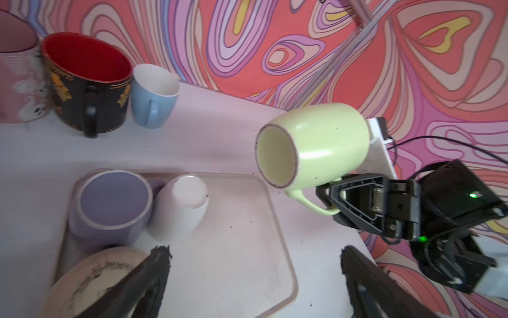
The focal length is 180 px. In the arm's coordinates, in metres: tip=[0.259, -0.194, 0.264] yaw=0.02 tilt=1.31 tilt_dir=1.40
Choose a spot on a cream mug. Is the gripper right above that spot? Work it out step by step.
Cream mug: pixel (313, 142)
Going straight down, the gripper lands at: (147, 314)
Error right in the picture ≈ 0.040 m
Error up in the picture ≈ 0.083 m
Picture right, in the arm's axes = (cos(yaw), sin(yaw)) = (cos(0.02), sin(0.02)) = (1.000, 0.020)
Picture up, in the arm's axes = (-sin(yaw), cos(yaw)) = (-0.020, 1.000)
Move = error right × picture right + error up × picture up = 0.040 × (1.000, 0.020) + 0.083 × (-0.020, 1.000) = (0.038, 0.084) m
New position = tip + move = (0.259, -0.194) + (0.038, 0.084) = (0.297, -0.110) m
Distance to move = √(0.038² + 0.084²) = 0.092 m
Lined up (within 0.02 m)? 0.092 ≥ 0.02, so no
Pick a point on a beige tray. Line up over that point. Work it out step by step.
Beige tray: pixel (231, 277)
Going straight down, the gripper lands at: (147, 314)
Error right in the picture ≈ 0.121 m
Error up in the picture ≈ 0.054 m
Picture right, in the arm's axes = (cos(yaw), sin(yaw)) = (cos(0.02), sin(0.02)) = (1.000, 0.020)
Picture up, in the arm's axes = (-sin(yaw), cos(yaw)) = (-0.020, 1.000)
Move = error right × picture right + error up × picture up = 0.121 × (1.000, 0.020) + 0.054 × (-0.020, 1.000) = (0.120, 0.056) m
New position = tip + move = (0.259, -0.194) + (0.120, 0.056) = (0.379, -0.138) m
Distance to move = √(0.120² + 0.056²) = 0.132 m
Lined up already (within 0.02 m)? 0.132 ≥ 0.02, so no
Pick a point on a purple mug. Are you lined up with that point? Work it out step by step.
Purple mug: pixel (110, 213)
Going straight down, the gripper lands at: (147, 314)
Error right in the picture ≈ -0.087 m
Error up in the picture ≈ 0.073 m
Picture right, in the arm's axes = (cos(yaw), sin(yaw)) = (cos(0.02), sin(0.02)) = (1.000, 0.020)
Picture up, in the arm's axes = (-sin(yaw), cos(yaw)) = (-0.020, 1.000)
Move = error right × picture right + error up × picture up = -0.087 × (1.000, 0.020) + 0.073 × (-0.020, 1.000) = (-0.088, 0.071) m
New position = tip + move = (0.259, -0.194) + (-0.088, 0.071) = (0.171, -0.123) m
Distance to move = √((-0.088)² + 0.071²) = 0.113 m
Lined up (within 0.02 m)? 0.113 ≥ 0.02, so no
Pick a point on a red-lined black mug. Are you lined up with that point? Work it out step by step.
Red-lined black mug: pixel (89, 70)
Going straight down, the gripper lands at: (147, 314)
Error right in the picture ≈ -0.231 m
Error up in the picture ≈ 0.302 m
Picture right, in the arm's axes = (cos(yaw), sin(yaw)) = (cos(0.02), sin(0.02)) = (1.000, 0.020)
Picture up, in the arm's axes = (-sin(yaw), cos(yaw)) = (-0.020, 1.000)
Move = error right × picture right + error up × picture up = -0.231 × (1.000, 0.020) + 0.302 × (-0.020, 1.000) = (-0.237, 0.297) m
New position = tip + move = (0.259, -0.194) + (-0.237, 0.297) = (0.022, 0.103) m
Distance to move = √((-0.237)² + 0.297²) = 0.380 m
Lined up (within 0.02 m)? 0.380 ≥ 0.02, so no
